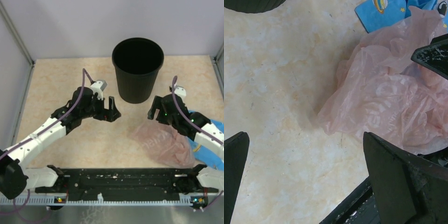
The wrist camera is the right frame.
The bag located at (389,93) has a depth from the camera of 38.5 centimetres.
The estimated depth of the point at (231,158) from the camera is 10.8 centimetres.
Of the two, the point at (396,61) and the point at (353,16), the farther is the point at (353,16).
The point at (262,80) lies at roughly 30.0 centimetres from the camera.
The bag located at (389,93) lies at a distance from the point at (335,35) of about 14.7 centimetres.
